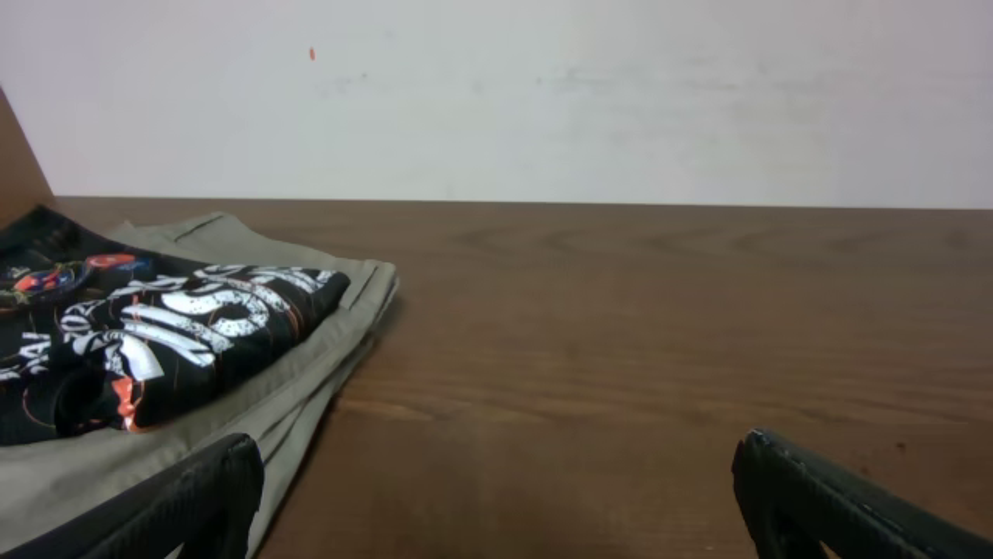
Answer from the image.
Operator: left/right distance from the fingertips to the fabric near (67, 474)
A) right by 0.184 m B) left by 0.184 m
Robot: B
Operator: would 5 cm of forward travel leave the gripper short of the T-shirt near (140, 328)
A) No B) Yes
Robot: B
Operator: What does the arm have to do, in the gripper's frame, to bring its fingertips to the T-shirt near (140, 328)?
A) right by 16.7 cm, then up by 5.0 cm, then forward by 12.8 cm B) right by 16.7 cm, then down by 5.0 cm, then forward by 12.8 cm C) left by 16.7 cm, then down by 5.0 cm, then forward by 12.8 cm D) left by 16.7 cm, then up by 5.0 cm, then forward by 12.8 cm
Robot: C
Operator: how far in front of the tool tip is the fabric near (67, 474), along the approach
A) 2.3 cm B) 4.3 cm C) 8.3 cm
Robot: C
